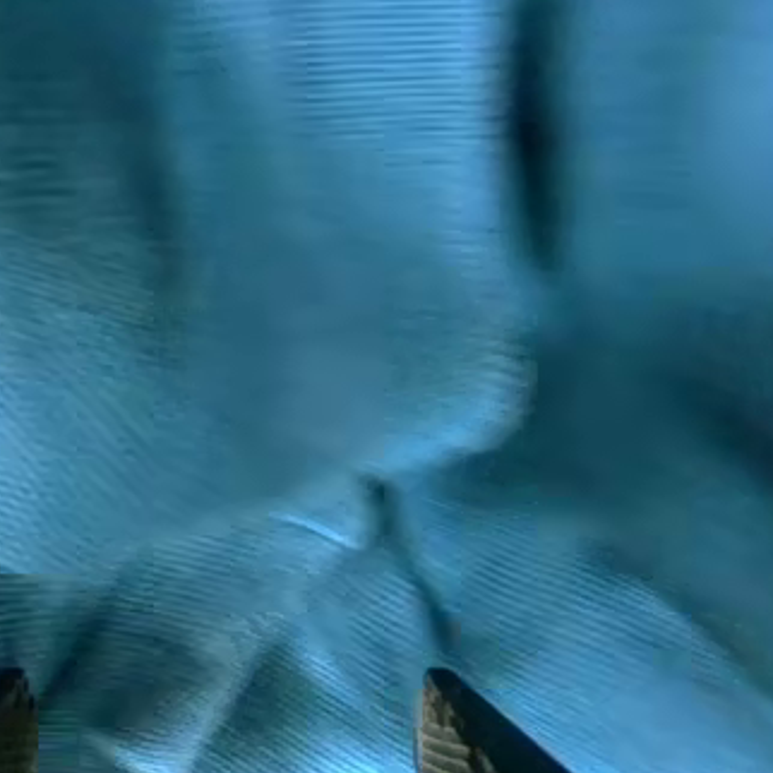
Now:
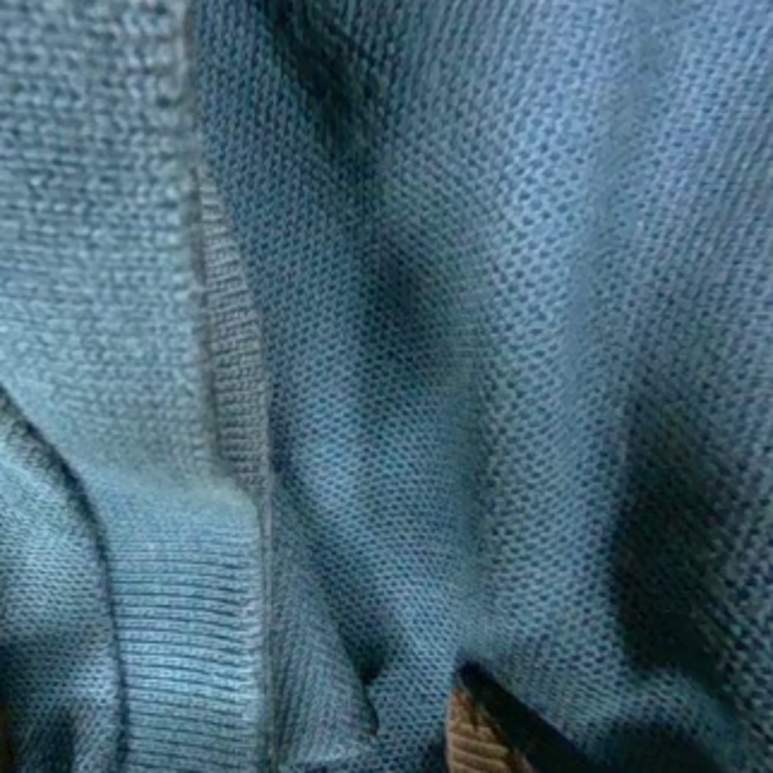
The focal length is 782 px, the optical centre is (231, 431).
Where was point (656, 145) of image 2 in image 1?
out of view
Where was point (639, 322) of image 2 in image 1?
out of view
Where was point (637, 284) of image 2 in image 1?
out of view
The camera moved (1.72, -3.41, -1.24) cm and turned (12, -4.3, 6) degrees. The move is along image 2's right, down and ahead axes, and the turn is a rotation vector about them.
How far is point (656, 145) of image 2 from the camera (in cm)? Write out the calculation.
Match in image 1: out of view, so can't triangulate
Estimated depth ≈ 7.8 cm
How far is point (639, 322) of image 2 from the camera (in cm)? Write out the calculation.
Match in image 1: out of view, so can't triangulate
Estimated depth ≈ 8.3 cm
